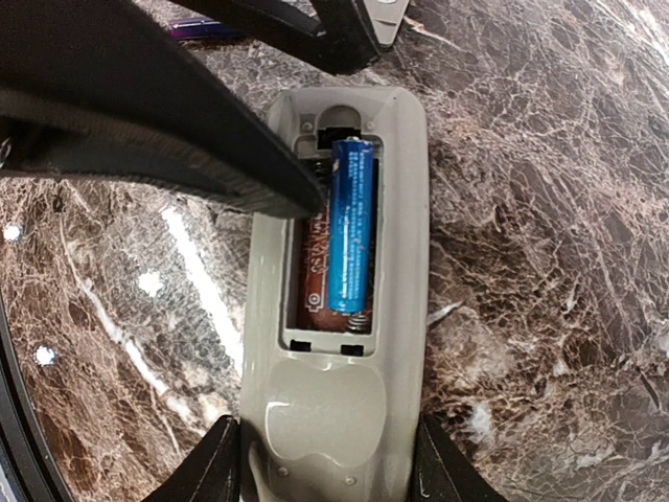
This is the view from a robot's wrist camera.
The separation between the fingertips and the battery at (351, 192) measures 6.7 cm.
